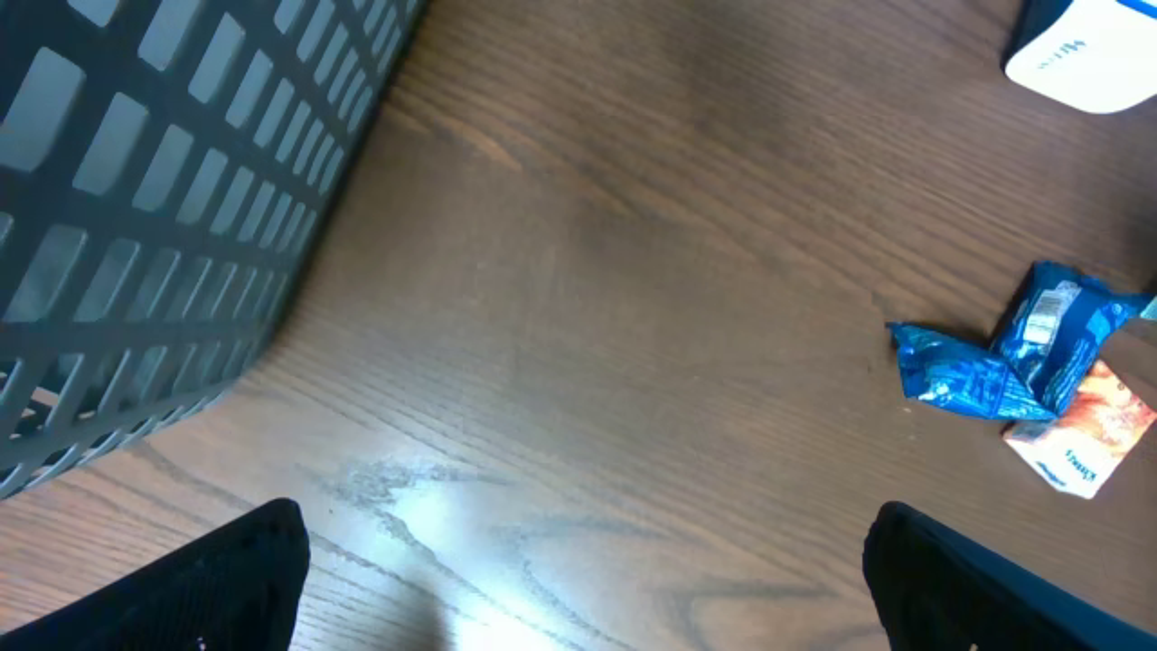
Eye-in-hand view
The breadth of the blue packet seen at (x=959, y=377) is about 4.2 cm.
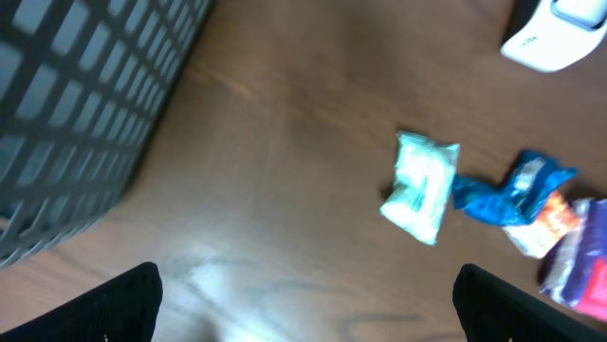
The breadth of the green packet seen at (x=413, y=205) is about 6.1 cm.
